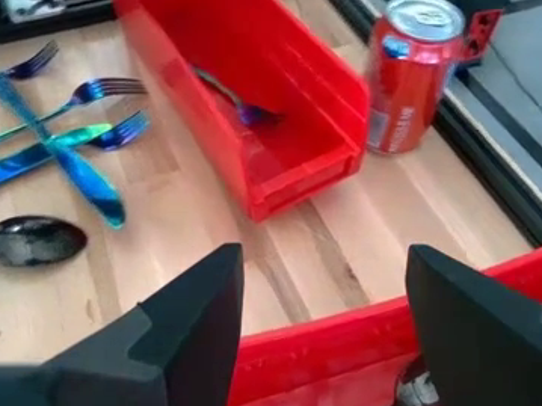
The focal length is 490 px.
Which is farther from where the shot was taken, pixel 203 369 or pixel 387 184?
pixel 387 184

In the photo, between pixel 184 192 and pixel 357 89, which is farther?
pixel 184 192

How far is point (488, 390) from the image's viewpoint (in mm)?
74

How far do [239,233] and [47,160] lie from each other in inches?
6.84

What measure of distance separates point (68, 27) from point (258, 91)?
22.6cm

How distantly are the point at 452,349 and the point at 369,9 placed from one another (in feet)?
1.662

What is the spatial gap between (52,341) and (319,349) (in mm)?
184

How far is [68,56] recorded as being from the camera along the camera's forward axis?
0.490m

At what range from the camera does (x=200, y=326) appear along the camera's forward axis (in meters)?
0.071

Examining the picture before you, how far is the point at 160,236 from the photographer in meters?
0.377

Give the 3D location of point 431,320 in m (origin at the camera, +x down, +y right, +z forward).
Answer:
(0.022, 0.031, 0.094)

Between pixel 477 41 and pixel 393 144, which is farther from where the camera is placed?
pixel 477 41

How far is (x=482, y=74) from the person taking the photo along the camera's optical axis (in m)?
2.035

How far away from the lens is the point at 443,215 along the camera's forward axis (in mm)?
394

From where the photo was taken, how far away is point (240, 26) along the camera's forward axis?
1.501 feet

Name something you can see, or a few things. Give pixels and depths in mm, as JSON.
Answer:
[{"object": "dark spoon", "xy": [399, 399], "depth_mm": 306}]

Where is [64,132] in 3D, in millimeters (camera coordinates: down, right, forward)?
(-62, -180, 430)

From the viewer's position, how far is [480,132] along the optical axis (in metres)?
0.422
